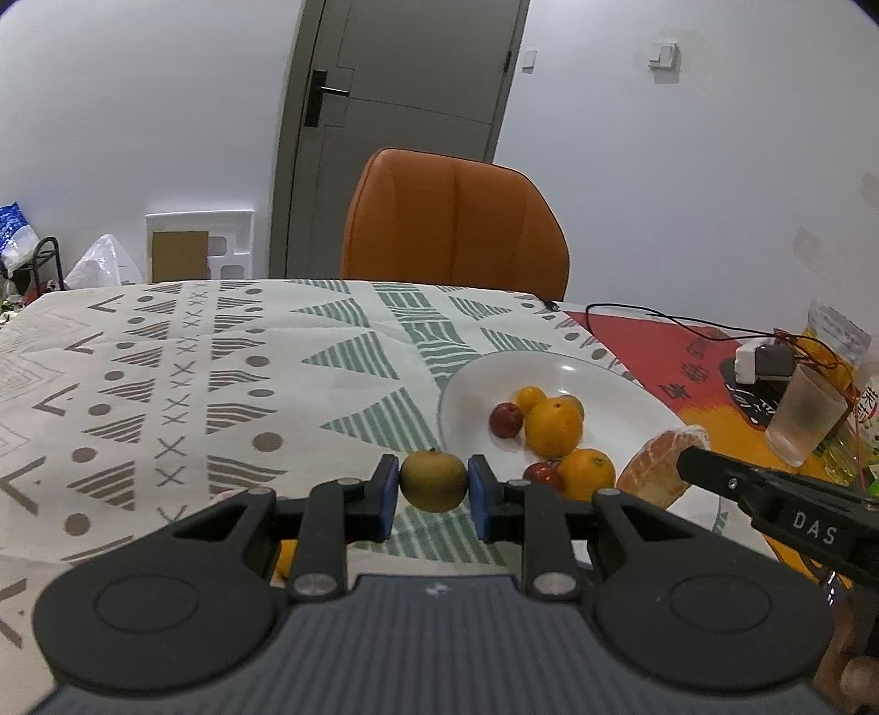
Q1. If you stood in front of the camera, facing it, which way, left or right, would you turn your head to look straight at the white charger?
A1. Left.

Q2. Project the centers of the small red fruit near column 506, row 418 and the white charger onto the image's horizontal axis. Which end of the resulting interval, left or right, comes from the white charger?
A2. Right.

